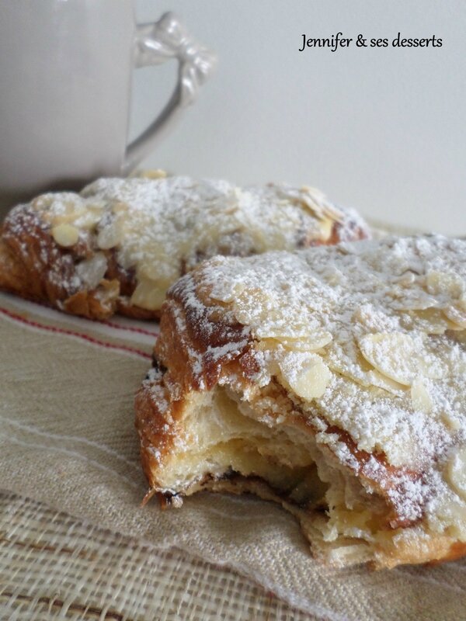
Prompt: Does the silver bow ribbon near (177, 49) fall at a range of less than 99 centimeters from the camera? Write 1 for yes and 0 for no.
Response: 1

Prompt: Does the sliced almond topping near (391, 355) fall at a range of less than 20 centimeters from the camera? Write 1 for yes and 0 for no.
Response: 0

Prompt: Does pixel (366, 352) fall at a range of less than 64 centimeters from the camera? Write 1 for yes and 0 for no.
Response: 1

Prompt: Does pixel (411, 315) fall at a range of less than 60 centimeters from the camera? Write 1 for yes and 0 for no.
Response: 1

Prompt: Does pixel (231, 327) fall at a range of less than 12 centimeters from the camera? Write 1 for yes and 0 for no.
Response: 0

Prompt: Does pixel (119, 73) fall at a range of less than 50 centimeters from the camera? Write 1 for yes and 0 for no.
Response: 1

